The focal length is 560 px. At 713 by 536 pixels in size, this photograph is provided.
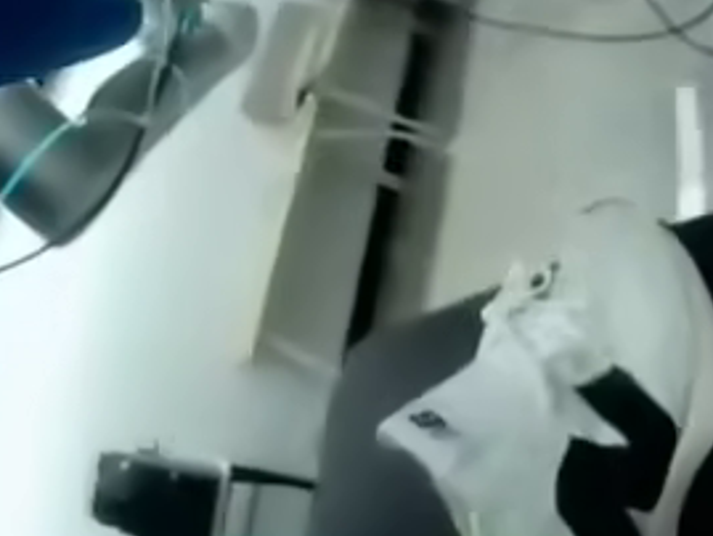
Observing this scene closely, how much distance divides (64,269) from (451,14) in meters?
3.04

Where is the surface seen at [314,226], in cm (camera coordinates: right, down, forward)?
(-25.5, -25.4, 342.2)

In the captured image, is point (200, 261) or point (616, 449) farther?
point (200, 261)

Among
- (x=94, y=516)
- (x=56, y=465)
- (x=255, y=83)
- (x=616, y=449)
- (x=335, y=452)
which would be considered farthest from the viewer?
(x=255, y=83)

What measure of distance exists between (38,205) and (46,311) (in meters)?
2.82

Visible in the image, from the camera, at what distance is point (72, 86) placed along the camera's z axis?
3.15 m

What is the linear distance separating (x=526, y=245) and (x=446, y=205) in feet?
2.86

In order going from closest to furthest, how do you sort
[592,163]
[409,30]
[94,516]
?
[592,163], [94,516], [409,30]

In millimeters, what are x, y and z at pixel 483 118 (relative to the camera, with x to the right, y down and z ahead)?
(617, -758, 2662)

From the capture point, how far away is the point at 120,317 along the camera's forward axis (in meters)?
2.94

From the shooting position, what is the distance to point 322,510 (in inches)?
31.88

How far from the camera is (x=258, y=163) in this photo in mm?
3387

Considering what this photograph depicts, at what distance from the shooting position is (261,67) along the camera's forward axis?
3554 millimetres

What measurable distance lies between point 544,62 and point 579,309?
7.445 feet

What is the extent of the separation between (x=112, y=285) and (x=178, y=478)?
1164mm

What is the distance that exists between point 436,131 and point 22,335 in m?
2.64

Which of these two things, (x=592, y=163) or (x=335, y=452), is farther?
(x=592, y=163)

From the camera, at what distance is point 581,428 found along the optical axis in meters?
0.23

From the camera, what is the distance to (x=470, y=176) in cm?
262.0

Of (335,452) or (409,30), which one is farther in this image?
(409,30)

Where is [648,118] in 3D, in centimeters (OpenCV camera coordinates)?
(85.3, -48.9, 147.8)

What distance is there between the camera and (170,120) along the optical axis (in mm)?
573

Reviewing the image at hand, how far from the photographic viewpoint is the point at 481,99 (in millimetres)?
2778
